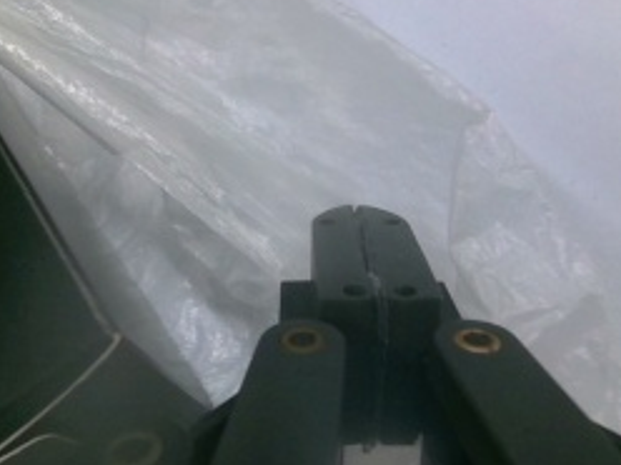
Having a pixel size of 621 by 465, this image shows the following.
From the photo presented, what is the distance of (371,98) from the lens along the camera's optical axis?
0.16m

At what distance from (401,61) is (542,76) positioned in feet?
0.13

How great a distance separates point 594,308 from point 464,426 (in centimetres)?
6.7

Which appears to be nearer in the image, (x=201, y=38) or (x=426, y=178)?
(x=426, y=178)

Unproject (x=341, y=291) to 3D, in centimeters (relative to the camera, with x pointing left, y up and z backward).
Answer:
(-0.5, -0.9, -8.1)

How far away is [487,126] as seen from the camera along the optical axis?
0.14 metres

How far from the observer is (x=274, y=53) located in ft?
0.56

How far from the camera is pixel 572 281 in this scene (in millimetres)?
115

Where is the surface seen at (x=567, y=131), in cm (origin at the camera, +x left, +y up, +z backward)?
(-6.9, 2.7, -14.5)

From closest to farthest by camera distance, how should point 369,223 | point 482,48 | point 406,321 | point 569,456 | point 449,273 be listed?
point 569,456
point 406,321
point 369,223
point 449,273
point 482,48

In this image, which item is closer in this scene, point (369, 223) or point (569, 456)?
point (569, 456)

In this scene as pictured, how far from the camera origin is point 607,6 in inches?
6.46

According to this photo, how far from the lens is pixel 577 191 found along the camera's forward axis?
13.8cm

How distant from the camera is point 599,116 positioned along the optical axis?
147 mm

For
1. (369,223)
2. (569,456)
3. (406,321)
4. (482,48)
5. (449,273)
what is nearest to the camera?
(569,456)

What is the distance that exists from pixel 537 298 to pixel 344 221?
4.4 centimetres

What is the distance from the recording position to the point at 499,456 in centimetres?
5.4

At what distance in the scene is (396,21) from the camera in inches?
6.62

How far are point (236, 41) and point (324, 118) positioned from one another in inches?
1.62

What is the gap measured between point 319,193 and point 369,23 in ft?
0.19

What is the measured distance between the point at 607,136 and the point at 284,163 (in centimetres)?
8.8

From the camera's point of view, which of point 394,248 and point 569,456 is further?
point 394,248

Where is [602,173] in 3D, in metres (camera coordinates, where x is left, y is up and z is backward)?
(-0.075, 0.015, -0.139)
